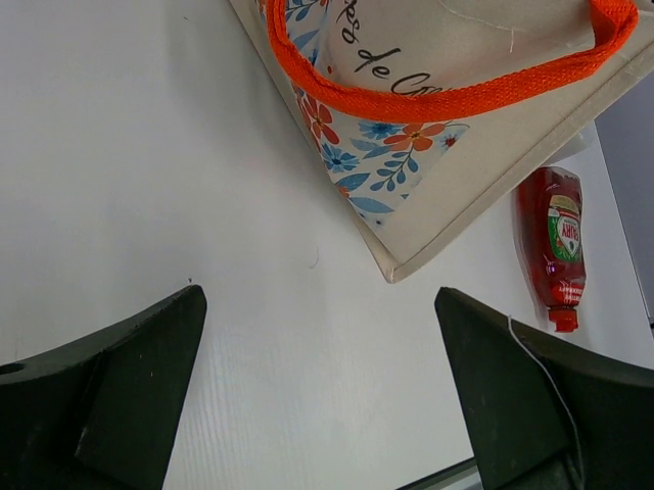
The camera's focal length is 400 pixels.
Question: For the canvas bag seen at (421,150), what's the left/right correction for the gripper?
Answer: The lateral shift required before the jaws line up with the canvas bag seen at (421,150) is 7.2 centimeters right.

Question: How far is the canvas bag seen at (421,150) beyond where the jaws currently end, along the gripper axis?
Answer: Projected onto the approach axis, the distance from the fingertips to the canvas bag seen at (421,150) comes to 17.3 centimeters.

